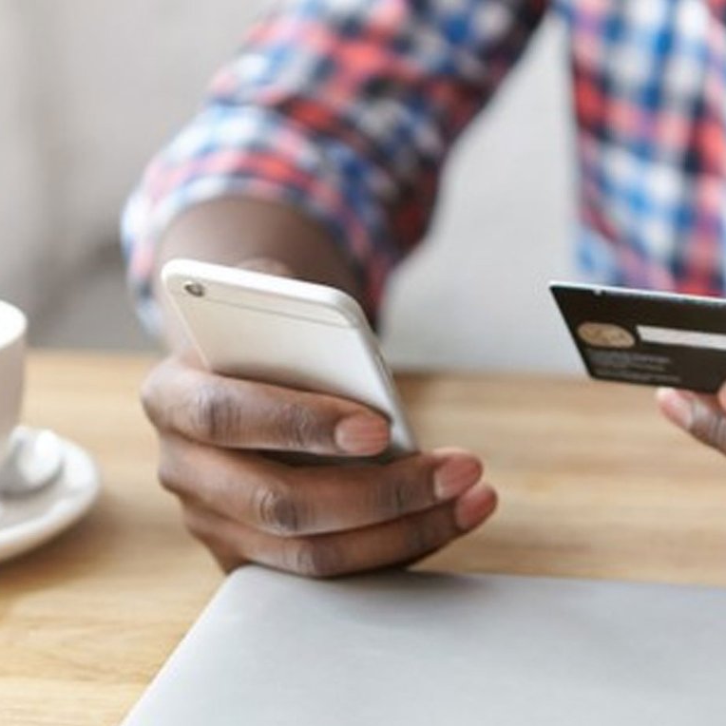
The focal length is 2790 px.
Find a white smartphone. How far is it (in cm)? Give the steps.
Location: (284, 337)
Edges: (162, 271), (418, 448)
Apparent size = sqrt((418 - 162)^2 + (448 - 271)^2) = 311 px
Actual size ≈ 10.3 cm
Depth = focal length * actual size / apparent size = 2790 * 10.3 / 311 = 92.4 cm
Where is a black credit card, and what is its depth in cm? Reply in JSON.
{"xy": [689, 337], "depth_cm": 90.7}
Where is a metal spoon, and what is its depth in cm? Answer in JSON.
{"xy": [8, 484], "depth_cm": 102.3}
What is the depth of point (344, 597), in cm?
91.6
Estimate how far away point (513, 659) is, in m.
0.859
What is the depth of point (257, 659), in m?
0.857
